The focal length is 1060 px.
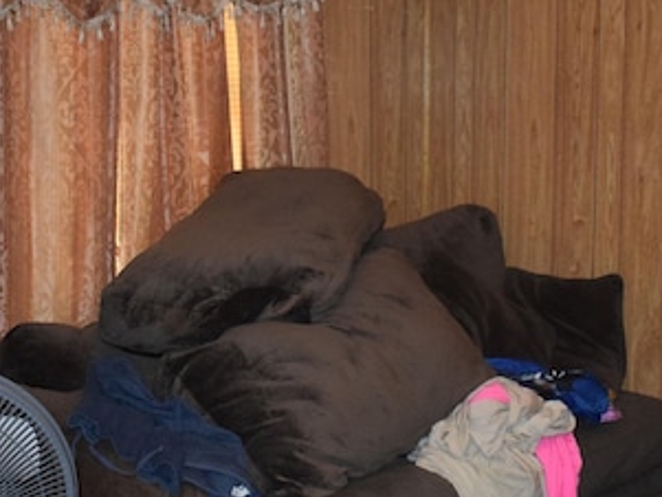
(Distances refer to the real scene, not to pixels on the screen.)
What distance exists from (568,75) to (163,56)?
139cm

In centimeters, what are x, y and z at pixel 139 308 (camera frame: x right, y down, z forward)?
(-54, 17, 303)

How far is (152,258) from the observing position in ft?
10.2

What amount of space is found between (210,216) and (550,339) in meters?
1.25

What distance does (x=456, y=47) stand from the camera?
408cm

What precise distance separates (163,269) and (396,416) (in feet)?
2.61

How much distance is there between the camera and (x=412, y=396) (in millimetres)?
2856

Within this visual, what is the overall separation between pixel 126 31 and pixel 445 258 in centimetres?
131

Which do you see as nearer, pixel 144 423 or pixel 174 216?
pixel 144 423

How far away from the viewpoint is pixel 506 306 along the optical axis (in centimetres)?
363

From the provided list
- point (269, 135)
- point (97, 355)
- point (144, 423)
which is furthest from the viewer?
point (269, 135)

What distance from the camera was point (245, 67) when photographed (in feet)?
11.8

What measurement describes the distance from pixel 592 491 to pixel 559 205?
1.09 m

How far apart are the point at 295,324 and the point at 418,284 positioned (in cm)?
49

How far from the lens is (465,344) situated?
10.1 ft

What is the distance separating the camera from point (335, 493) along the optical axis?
2651 millimetres

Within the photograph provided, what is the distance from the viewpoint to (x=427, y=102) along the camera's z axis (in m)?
4.20

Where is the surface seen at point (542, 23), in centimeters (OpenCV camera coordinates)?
(76, -81, 372)

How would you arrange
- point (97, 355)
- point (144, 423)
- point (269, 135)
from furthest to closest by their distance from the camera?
point (269, 135)
point (97, 355)
point (144, 423)

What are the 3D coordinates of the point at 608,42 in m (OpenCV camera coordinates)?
(0.93, -0.69, 3.50)

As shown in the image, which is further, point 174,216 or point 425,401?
point 174,216

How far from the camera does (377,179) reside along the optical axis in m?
4.14

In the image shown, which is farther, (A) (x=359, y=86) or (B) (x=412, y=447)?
(A) (x=359, y=86)
